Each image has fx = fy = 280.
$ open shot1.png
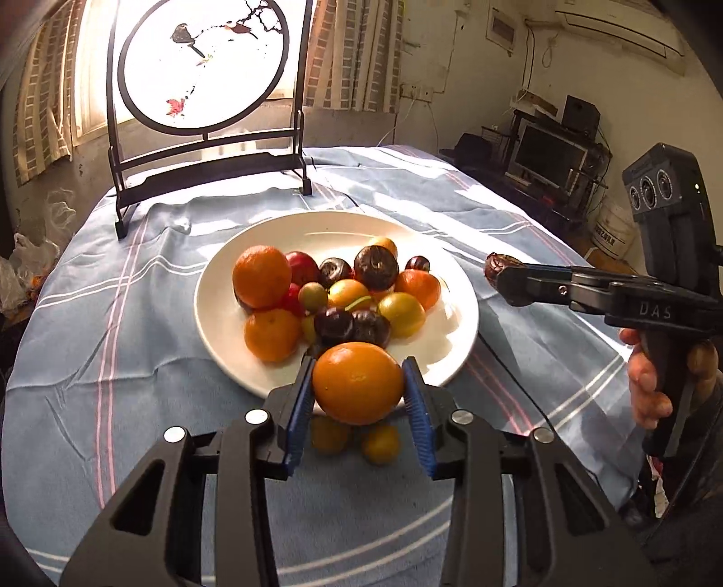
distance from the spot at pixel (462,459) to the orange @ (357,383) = 5 cm
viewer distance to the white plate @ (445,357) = 21 cm
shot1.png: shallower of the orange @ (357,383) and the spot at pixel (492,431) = the spot at pixel (492,431)
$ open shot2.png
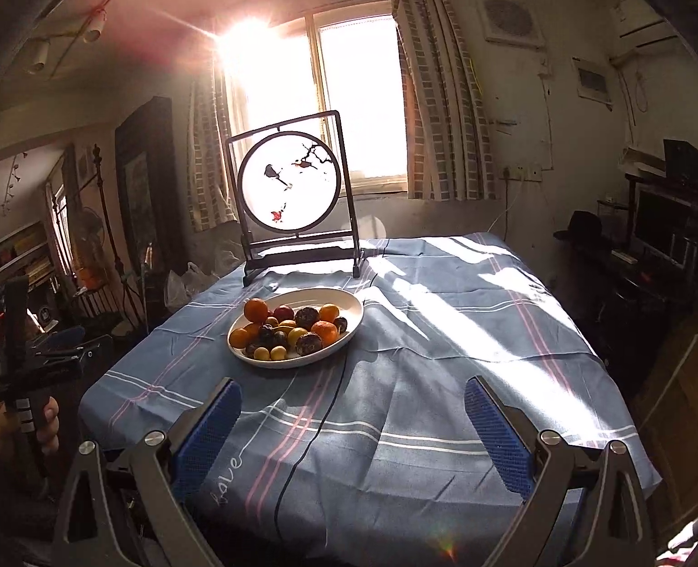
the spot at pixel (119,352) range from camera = 177 cm
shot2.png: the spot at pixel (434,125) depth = 104 cm
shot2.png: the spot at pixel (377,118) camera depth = 129 cm
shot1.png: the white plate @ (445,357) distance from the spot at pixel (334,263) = 13 cm
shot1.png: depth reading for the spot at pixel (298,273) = 24 cm
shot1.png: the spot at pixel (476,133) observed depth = 132 cm
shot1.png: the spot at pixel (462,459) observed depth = 6 cm
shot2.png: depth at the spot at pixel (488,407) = 8 cm
